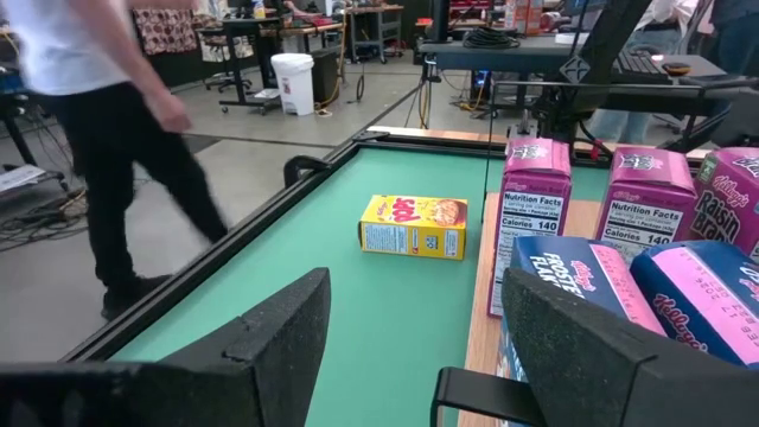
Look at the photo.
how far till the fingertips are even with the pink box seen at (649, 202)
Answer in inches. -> Roughly 4.2 inches.
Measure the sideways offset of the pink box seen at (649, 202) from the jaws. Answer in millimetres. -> It's 137 millimetres right.
